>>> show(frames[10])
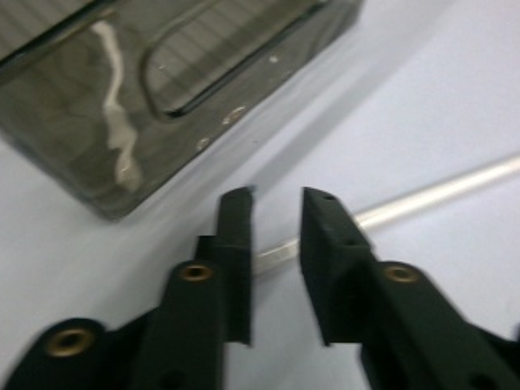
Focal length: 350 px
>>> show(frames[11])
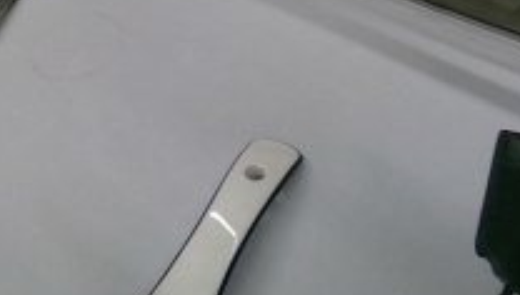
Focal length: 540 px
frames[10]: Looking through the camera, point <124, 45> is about 8 centimeters away.
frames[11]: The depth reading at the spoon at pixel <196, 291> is 14 centimeters.
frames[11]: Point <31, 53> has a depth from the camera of 21 centimeters.
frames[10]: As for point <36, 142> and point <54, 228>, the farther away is point <54, 228>.
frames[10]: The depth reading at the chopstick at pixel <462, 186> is 14 centimeters.
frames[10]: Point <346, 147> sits 15 centimeters from the camera.
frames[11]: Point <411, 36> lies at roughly 21 centimeters from the camera.
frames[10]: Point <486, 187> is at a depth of 14 centimeters.
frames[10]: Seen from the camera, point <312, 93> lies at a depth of 16 centimeters.
